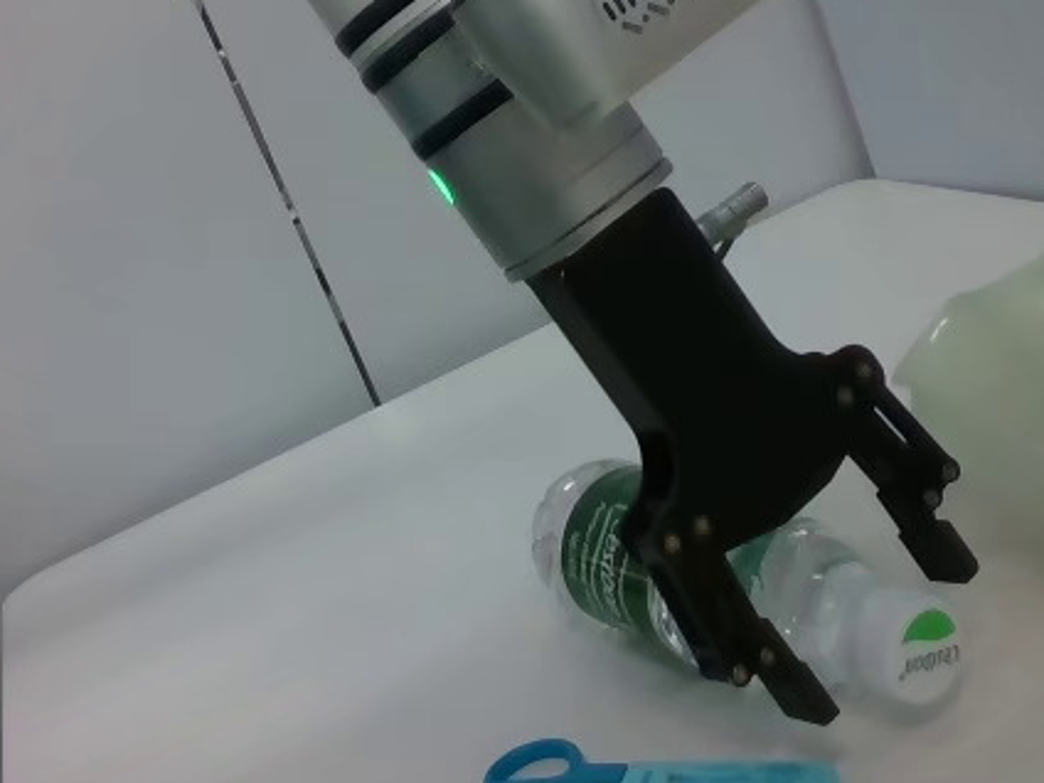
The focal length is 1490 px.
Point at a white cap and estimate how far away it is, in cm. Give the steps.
Location: (904, 653)
Edge pixels: (850, 650), (961, 650)
Size in the image = 961 − 850 = 111 px
True size ≈ 3.2 cm
Distance = focal length × true size / size in the image = 1490 × 3.2 / 111 = 43.0 cm
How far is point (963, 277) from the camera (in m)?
0.769
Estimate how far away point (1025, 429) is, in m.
0.557
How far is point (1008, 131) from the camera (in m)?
0.838
